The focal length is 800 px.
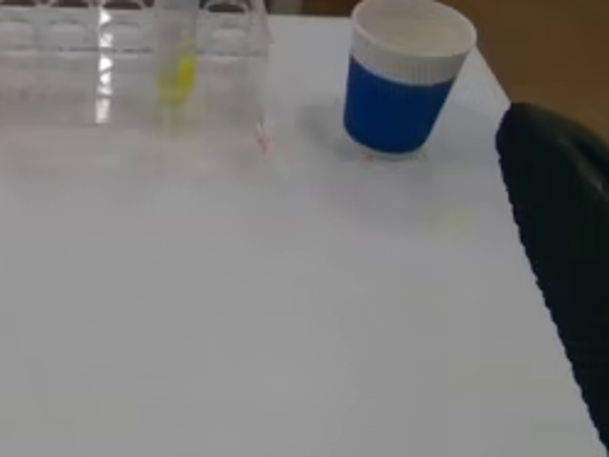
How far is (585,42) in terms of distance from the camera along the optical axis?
2272 millimetres

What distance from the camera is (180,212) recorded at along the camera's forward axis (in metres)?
0.50

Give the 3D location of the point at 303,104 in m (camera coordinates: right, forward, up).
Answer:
(-0.003, 0.605, 0.093)

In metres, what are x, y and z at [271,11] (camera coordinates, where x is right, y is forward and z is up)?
(-0.085, 2.007, 0.548)

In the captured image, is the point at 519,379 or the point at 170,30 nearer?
the point at 519,379

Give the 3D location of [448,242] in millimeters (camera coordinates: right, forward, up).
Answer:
(84, 522, -7)

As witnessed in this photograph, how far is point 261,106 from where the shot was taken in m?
0.57

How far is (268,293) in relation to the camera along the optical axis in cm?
46.5

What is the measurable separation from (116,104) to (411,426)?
0.29 meters

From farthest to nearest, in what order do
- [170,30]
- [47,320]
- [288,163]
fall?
[288,163], [170,30], [47,320]

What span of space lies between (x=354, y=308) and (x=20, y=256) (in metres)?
0.19

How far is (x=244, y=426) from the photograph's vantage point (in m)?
0.40

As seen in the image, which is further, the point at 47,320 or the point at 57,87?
the point at 57,87

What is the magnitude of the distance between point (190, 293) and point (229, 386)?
6.4cm

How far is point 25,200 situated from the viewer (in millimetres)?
485

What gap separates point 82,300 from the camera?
43.5 centimetres

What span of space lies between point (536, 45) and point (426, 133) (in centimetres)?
178.9

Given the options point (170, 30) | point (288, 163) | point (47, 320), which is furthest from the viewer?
point (288, 163)

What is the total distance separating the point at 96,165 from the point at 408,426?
25.2 cm

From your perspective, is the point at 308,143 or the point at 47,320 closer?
the point at 47,320

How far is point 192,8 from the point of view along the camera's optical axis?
1.630 feet

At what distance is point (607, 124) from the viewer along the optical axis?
2.00m

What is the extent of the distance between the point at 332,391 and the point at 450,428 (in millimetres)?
58
